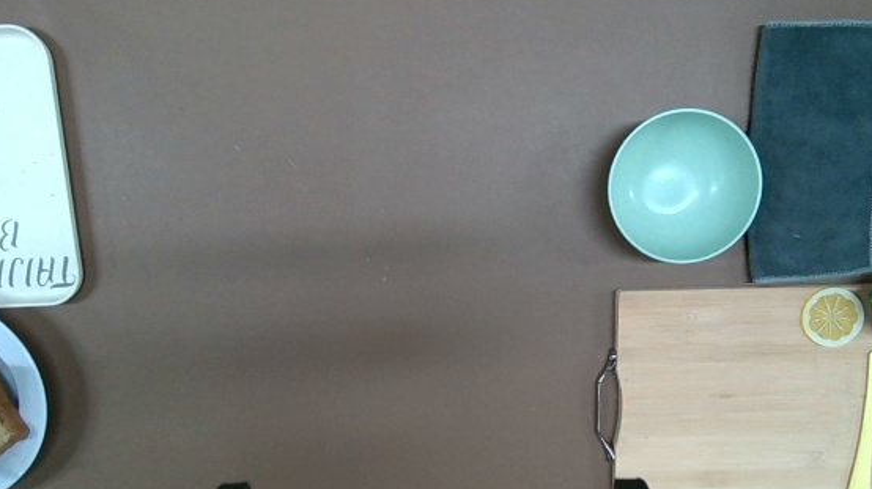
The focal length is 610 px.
Width-wise, the lemon slice located at column 835, row 312 comes in at 5.8 cm.
